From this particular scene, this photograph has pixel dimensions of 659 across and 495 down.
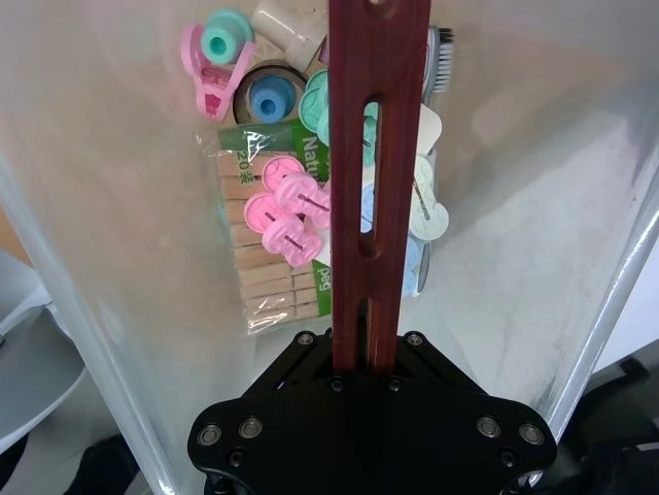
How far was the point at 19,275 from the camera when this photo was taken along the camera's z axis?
0.540 meters

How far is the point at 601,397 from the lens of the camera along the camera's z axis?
4.164 feet

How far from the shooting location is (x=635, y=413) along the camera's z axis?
4.038 feet

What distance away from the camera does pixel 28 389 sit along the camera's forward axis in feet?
1.349

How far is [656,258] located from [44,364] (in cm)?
66.9

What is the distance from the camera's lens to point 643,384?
4.160 feet

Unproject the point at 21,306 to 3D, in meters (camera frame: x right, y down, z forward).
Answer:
(-0.435, 0.084, 0.569)

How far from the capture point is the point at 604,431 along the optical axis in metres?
1.206

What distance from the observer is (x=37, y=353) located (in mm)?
424

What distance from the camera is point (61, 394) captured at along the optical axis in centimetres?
44.0

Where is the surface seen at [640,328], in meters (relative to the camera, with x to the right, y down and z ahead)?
(0.383, 0.098, 0.488)

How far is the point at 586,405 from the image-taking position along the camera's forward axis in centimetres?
126.6

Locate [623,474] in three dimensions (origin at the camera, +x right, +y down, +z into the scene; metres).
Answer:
(0.627, 0.480, 0.850)
